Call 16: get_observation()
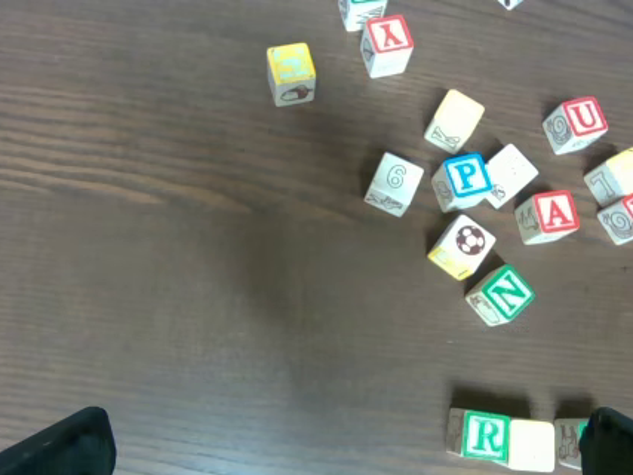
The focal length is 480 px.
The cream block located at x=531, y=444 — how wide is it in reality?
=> Approximately 3 centimeters
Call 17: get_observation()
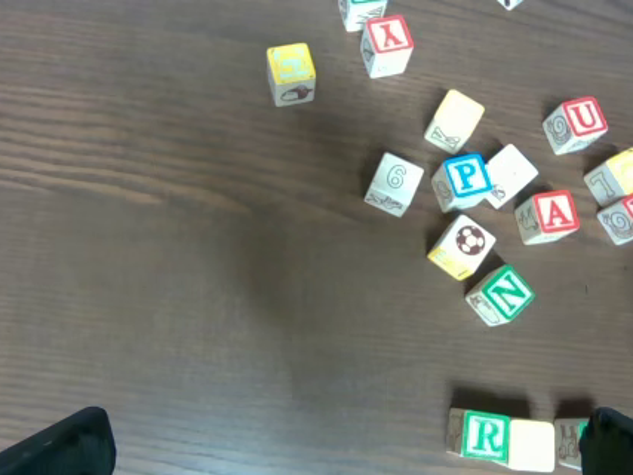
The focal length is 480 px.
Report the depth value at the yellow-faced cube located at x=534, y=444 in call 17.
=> Approximately 30 centimeters
